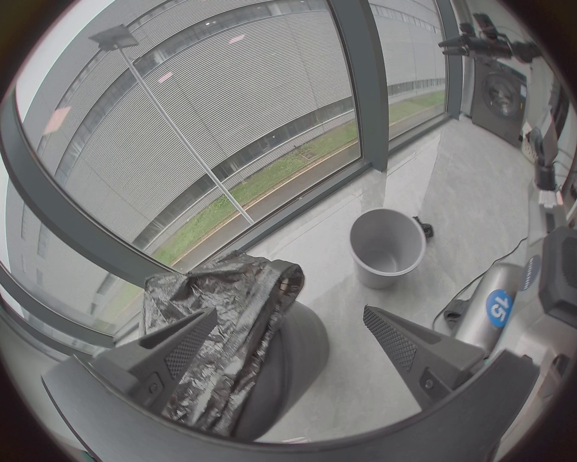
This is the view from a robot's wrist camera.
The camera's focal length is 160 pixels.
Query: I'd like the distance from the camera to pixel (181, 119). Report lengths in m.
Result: About 0.410 metres.
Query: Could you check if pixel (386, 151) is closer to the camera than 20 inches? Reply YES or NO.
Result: NO
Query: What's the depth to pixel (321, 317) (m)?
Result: The depth is 0.548 metres.
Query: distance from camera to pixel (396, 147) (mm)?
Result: Approximately 873 millimetres.
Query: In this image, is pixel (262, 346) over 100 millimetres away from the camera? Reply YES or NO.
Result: YES
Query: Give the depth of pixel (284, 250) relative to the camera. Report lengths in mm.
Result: Roughly 785 millimetres from the viewpoint.
